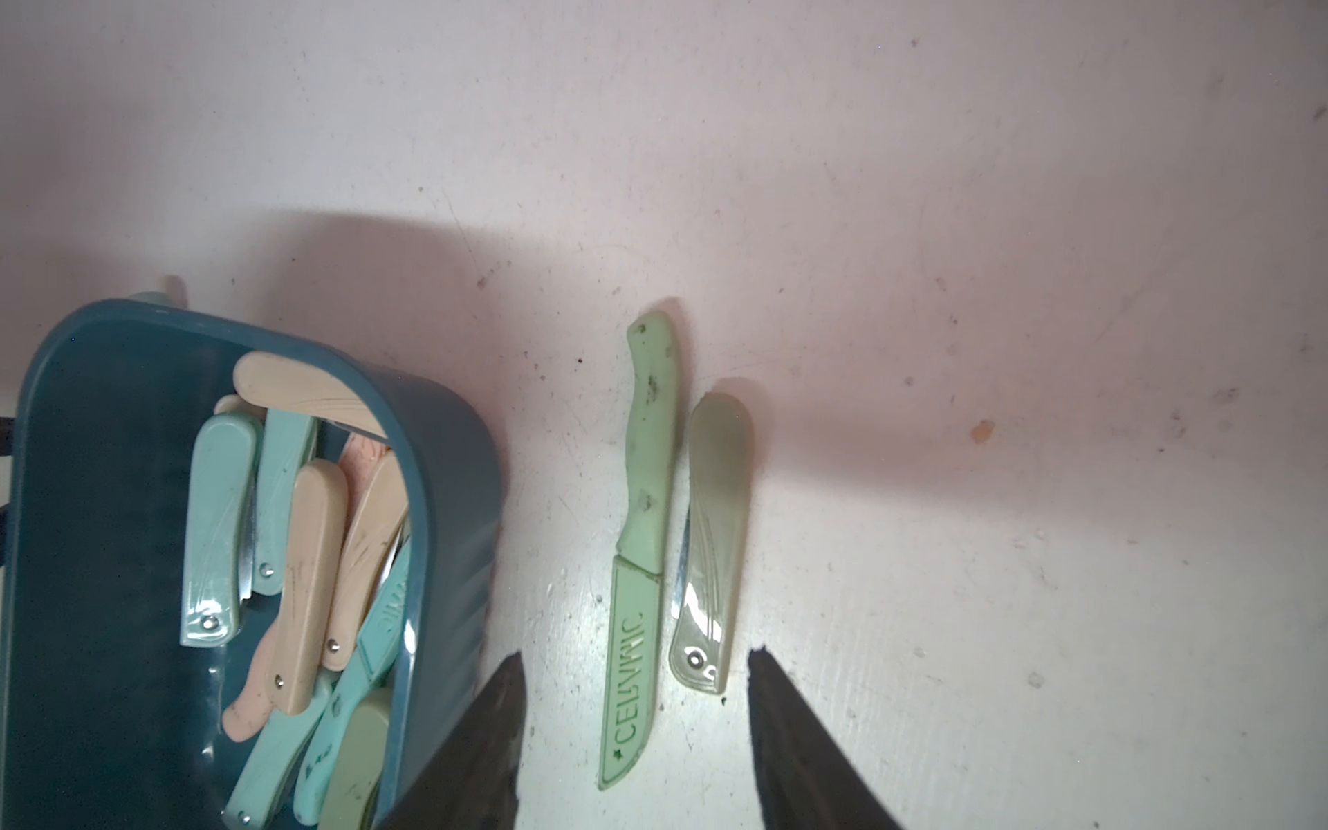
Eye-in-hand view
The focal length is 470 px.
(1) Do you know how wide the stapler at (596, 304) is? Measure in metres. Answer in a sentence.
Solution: I can't tell, because I don't see any stapler.
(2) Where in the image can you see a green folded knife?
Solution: (711, 531)
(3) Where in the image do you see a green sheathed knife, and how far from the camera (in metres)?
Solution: (651, 445), 0.167 metres
